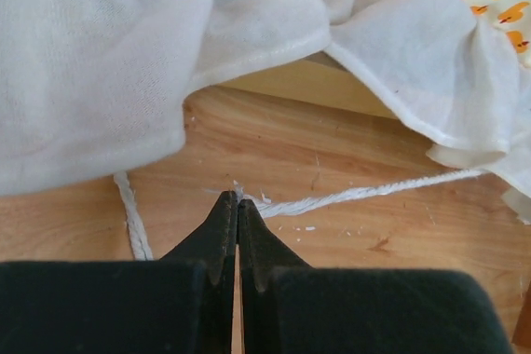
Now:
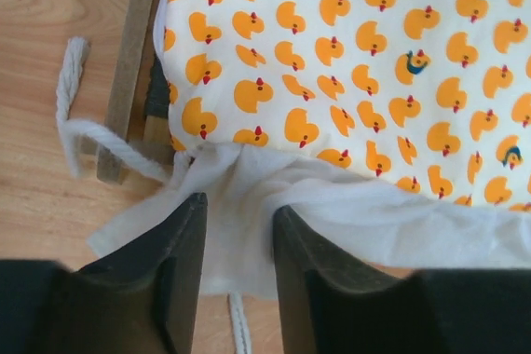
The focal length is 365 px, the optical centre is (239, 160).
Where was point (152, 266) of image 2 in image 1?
on the gripper
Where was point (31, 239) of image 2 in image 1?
out of view
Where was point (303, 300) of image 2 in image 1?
on the gripper
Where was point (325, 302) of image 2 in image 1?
on the gripper
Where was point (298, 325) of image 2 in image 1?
on the gripper
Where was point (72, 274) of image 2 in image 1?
on the gripper
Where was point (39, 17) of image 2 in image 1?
out of view
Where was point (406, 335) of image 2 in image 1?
on the gripper
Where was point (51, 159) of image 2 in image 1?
out of view
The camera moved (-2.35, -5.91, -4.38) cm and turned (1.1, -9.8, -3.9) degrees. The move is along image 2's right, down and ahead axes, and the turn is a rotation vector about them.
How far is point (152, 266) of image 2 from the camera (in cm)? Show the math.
Same point in image 1: it moves with the camera, so can't triangulate
Depth by eye ≈ 7.7 cm
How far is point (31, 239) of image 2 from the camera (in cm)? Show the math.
Same point in image 1: out of view, so can't triangulate
Depth by eye ≈ 22.9 cm
